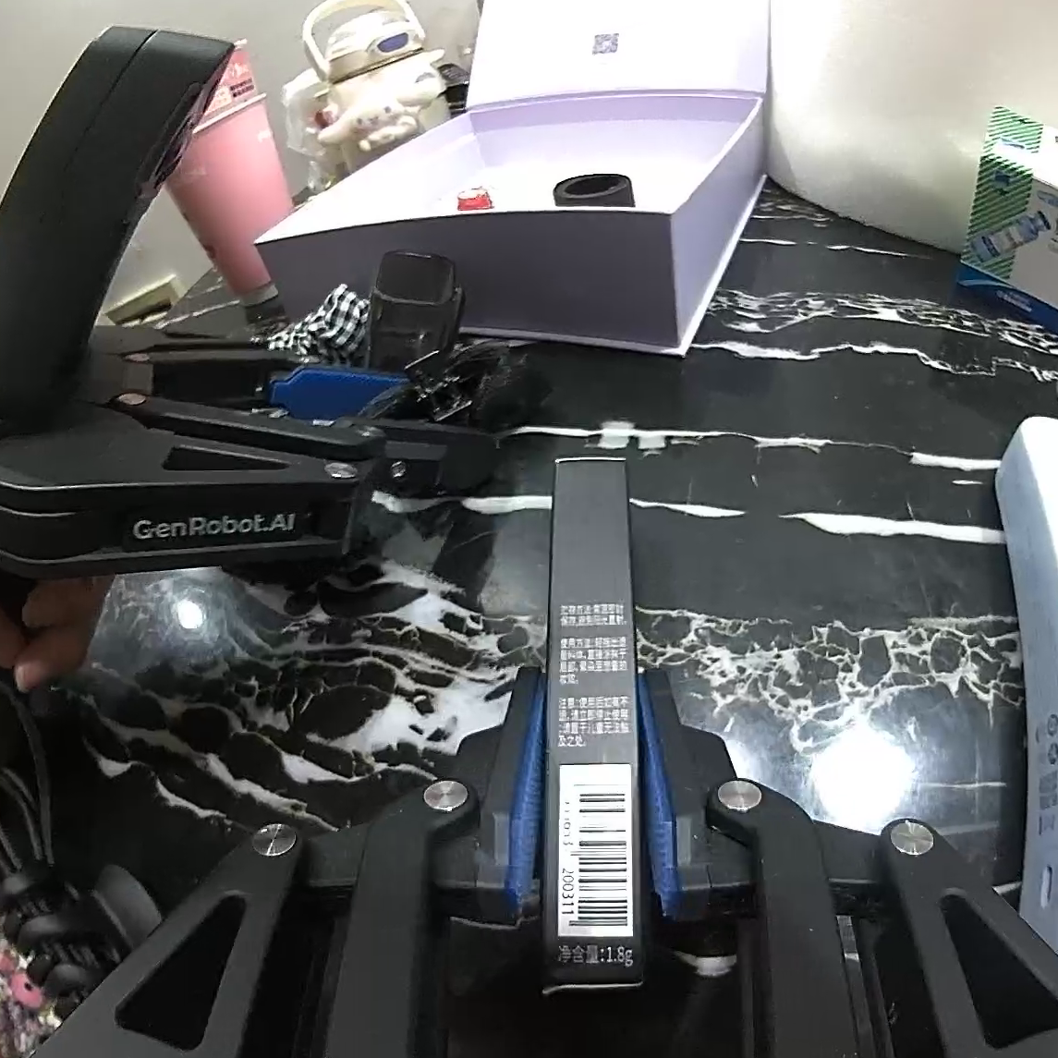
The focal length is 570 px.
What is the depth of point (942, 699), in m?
0.116
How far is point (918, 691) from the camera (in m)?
0.119
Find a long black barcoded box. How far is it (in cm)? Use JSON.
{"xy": [595, 848], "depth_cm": 8.8}
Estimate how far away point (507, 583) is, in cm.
15.6
